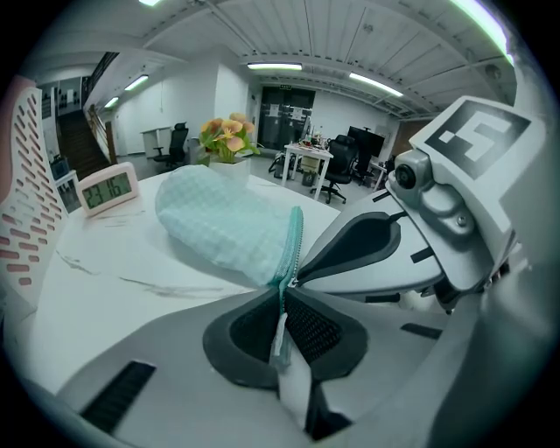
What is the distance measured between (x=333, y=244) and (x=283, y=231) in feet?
0.21

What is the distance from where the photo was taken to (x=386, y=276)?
64 millimetres

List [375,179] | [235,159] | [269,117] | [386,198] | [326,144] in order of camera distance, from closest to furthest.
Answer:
[386,198]
[235,159]
[326,144]
[375,179]
[269,117]

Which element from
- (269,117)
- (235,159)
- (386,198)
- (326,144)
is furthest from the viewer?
(269,117)

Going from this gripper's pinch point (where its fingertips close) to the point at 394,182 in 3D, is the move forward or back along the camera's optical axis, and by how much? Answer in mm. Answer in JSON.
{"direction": "back", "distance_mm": 28}

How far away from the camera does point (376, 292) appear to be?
0.204 ft

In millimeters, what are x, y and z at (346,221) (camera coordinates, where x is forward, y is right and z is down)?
(113, 59, -2)

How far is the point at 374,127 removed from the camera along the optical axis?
3064 millimetres

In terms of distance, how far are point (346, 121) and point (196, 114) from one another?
410.7cm

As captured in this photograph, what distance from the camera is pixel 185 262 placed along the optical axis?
11.8 cm

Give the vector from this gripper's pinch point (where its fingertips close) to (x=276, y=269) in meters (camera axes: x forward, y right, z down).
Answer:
(0.015, -0.012, -0.008)

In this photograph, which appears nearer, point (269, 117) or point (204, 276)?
point (204, 276)

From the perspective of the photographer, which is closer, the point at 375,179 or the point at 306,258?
the point at 306,258

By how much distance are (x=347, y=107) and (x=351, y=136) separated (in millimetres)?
980

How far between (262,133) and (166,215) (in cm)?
499.2

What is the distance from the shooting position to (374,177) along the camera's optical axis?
330.5cm

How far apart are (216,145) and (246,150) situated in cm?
4.9

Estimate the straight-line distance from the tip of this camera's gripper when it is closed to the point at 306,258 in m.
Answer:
0.03

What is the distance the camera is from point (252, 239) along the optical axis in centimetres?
12.7

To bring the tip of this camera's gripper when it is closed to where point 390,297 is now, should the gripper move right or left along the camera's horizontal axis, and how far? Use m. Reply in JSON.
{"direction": "right", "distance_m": 0.056}

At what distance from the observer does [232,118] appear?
0.615 feet

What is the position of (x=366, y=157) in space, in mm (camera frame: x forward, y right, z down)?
(3326, 2575, -2009)

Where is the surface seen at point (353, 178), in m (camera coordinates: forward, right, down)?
(3.710, 2.292, -1.401)

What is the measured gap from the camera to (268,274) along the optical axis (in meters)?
0.12

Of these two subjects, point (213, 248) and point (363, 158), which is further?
point (363, 158)

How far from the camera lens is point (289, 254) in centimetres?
13.3

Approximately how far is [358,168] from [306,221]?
4406 millimetres
